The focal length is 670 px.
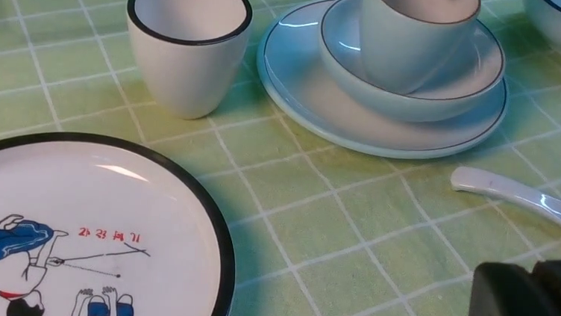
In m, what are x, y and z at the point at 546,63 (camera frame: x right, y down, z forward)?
(0.215, -0.077, 0.548)

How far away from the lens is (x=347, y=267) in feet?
1.257

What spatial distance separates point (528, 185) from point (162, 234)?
24.2 cm

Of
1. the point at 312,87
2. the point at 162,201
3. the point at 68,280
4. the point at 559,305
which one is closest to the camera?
the point at 559,305

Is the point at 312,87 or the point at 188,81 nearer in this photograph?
the point at 188,81

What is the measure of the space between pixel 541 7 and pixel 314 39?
17.8cm

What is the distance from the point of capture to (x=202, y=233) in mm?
367

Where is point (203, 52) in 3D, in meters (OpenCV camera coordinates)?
(-0.045, -0.061, 0.389)

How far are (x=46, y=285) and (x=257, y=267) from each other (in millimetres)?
111

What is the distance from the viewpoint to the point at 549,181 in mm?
453

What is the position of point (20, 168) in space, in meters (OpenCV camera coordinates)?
(-0.150, 0.006, 0.387)

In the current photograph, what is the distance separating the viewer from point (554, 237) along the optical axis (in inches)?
16.52

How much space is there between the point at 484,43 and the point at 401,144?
0.108 metres

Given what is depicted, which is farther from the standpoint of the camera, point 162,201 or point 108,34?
point 108,34

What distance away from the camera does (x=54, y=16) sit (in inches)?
20.13

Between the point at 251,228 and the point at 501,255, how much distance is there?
0.149 meters

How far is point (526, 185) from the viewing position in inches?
17.62

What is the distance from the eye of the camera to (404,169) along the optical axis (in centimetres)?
44.2

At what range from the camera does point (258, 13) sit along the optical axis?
0.541 m

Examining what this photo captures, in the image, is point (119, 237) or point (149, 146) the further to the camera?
point (149, 146)

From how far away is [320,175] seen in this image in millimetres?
429

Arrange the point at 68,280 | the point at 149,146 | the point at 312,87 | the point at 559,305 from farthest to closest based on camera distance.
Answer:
the point at 312,87
the point at 149,146
the point at 68,280
the point at 559,305

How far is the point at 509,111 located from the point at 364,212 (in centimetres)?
16.1
